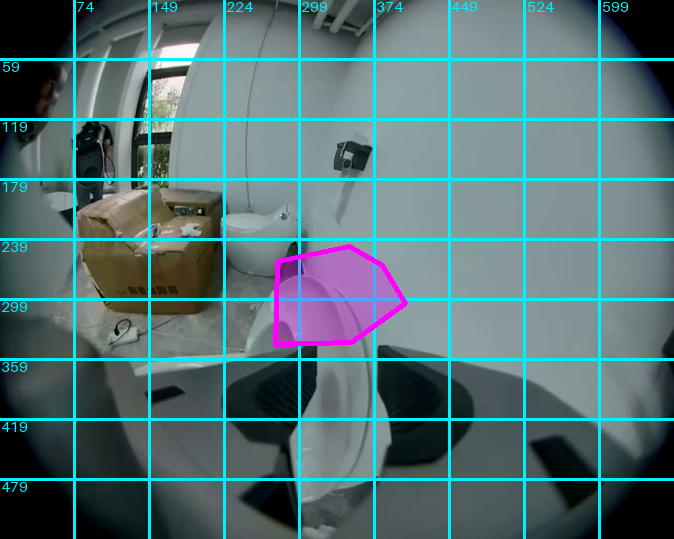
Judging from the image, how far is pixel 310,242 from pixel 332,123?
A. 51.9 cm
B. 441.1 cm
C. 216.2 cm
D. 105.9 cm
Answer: D
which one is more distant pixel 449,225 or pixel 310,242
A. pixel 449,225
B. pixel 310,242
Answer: B
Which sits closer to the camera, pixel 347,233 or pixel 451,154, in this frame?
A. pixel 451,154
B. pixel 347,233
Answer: A
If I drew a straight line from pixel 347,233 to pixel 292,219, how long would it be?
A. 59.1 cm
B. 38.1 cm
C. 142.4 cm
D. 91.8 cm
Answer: A
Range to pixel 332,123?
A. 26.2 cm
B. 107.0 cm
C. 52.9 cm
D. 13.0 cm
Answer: B
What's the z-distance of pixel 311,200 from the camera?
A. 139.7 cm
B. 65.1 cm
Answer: A
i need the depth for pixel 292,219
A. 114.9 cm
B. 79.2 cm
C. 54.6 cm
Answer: A
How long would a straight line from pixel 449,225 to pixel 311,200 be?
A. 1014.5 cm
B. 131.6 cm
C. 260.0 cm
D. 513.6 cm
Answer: B
